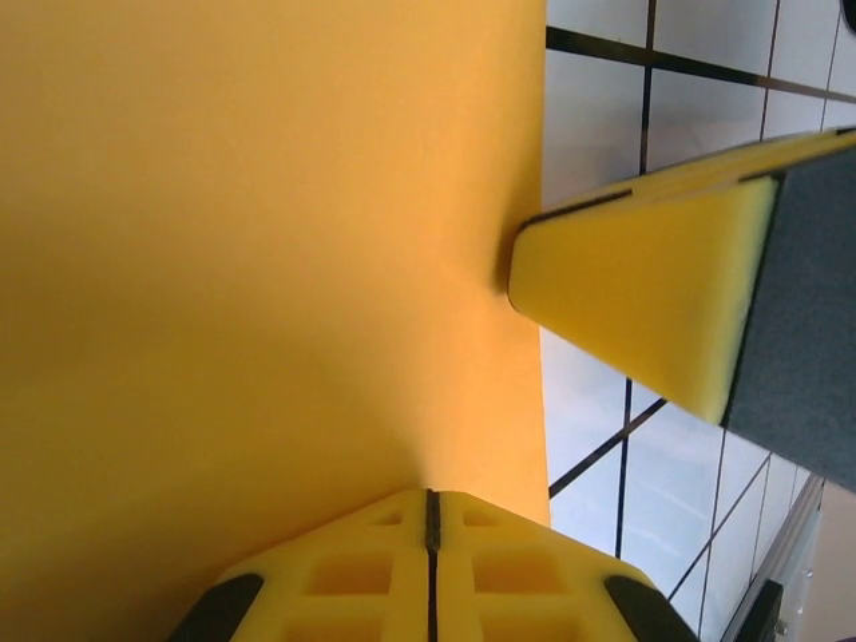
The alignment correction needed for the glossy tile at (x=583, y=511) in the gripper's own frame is 4.2 cm to the right and 3.9 cm down.
